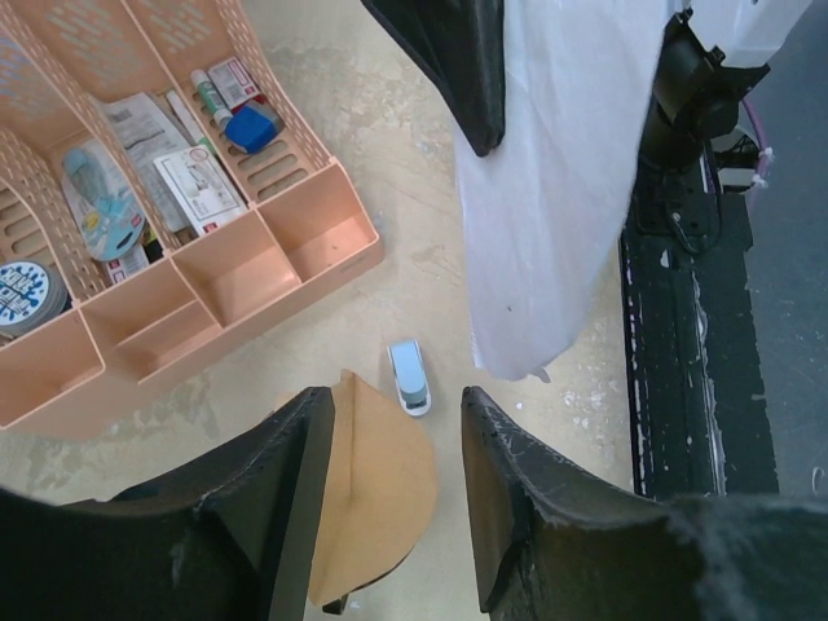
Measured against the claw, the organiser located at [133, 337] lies left.
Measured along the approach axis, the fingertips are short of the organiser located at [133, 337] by 7.4 inches.
